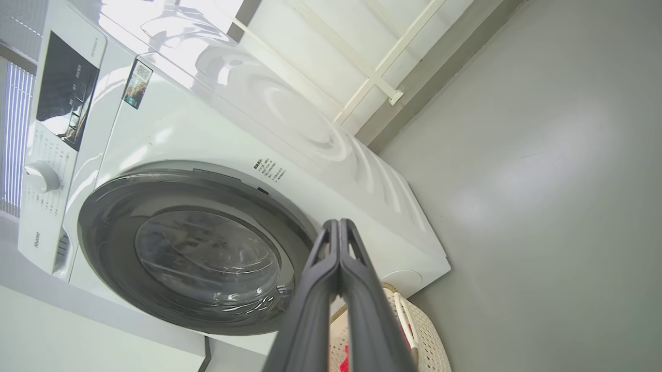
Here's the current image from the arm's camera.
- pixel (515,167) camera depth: 59 cm
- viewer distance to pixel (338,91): 123 cm
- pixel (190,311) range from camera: 59 cm
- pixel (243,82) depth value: 49 cm
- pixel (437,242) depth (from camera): 58 cm
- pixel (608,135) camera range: 45 cm
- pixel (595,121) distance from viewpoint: 48 cm
